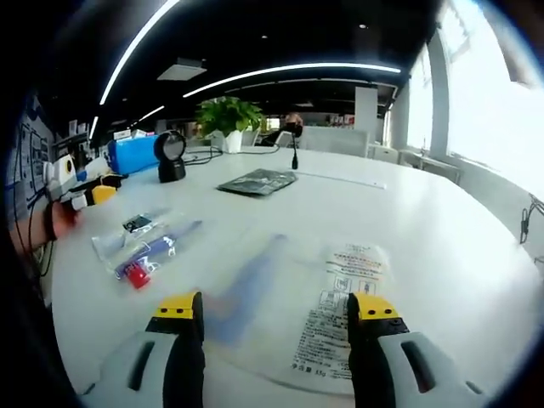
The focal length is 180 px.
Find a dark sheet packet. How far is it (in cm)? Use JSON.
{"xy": [257, 181], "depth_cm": 37.3}
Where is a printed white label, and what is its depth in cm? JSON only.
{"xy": [340, 314], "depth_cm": 10.8}
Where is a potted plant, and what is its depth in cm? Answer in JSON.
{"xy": [228, 123], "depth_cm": 79.3}
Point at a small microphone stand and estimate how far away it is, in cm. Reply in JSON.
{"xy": [295, 157], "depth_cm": 49.3}
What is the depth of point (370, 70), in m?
2.98
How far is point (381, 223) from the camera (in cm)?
23.2
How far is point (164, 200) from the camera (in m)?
0.29
